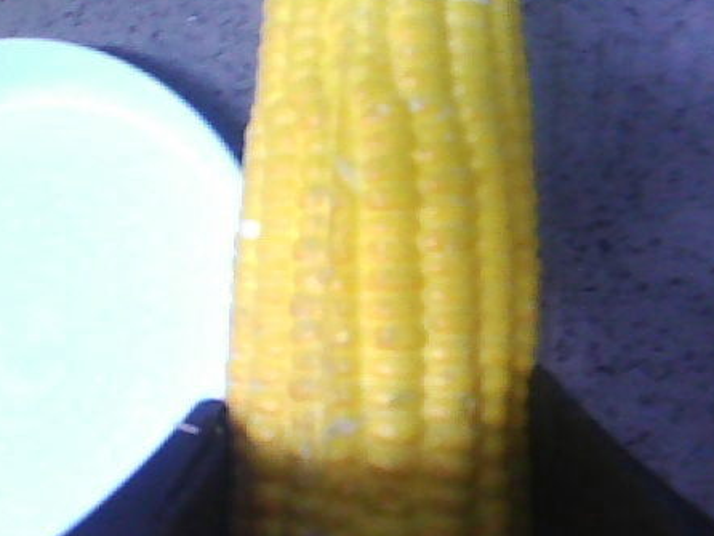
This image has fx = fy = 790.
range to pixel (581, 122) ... 20.4 cm.
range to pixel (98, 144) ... 23.5 cm.
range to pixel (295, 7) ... 11.4 cm.
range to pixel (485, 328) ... 10.3 cm.
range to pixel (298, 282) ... 10.3 cm.
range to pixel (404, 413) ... 9.8 cm.
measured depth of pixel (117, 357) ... 23.0 cm.
